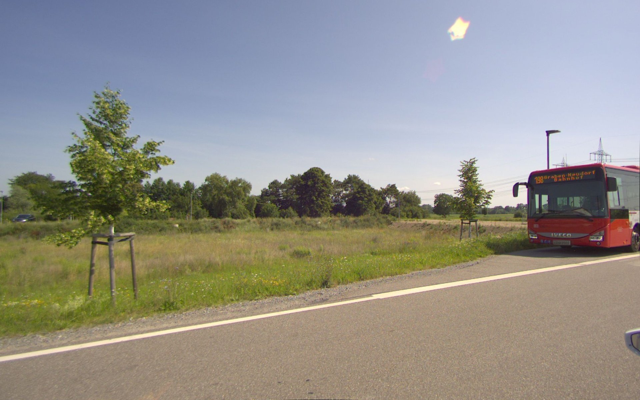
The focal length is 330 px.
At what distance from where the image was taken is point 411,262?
8776 mm

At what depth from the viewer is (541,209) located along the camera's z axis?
39.8ft

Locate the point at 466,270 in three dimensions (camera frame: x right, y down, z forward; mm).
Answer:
(3278, 1478, 7447)

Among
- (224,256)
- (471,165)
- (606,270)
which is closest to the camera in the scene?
(606,270)

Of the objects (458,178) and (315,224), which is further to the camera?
(315,224)

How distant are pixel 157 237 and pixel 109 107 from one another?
3292 cm

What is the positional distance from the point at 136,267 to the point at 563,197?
21.8 m

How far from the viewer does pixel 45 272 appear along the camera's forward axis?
58.1 feet

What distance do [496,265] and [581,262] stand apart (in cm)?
269

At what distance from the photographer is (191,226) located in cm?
4672

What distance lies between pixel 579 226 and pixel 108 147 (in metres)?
13.8

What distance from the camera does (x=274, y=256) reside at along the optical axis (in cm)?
2417

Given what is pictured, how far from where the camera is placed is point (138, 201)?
6008 mm

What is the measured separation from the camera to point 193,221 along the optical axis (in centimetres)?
4823

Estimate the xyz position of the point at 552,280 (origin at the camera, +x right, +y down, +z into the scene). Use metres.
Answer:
(4.53, 1.47, 6.47)

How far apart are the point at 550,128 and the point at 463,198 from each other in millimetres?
5154

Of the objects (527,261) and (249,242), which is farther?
(249,242)

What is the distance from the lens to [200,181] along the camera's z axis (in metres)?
72.5

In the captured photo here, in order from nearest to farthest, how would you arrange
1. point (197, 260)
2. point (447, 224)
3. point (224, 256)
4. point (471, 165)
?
1. point (471, 165)
2. point (197, 260)
3. point (224, 256)
4. point (447, 224)

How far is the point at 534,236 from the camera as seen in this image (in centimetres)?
1230

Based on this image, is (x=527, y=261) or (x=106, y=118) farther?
(x=527, y=261)

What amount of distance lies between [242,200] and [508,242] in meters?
68.7

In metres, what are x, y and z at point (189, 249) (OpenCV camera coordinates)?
(-10.41, 3.57, 25.65)
